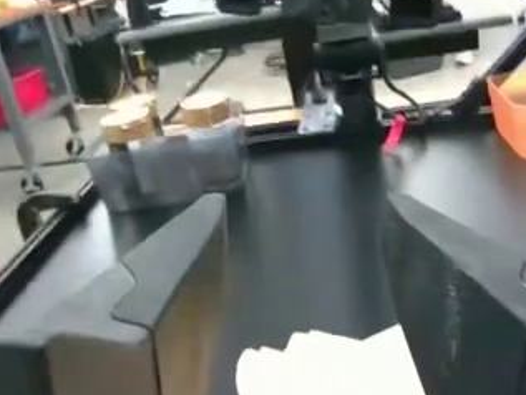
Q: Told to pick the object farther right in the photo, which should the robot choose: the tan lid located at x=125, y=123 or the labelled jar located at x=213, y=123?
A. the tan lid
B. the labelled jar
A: B
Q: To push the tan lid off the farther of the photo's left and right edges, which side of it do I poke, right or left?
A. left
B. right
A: A
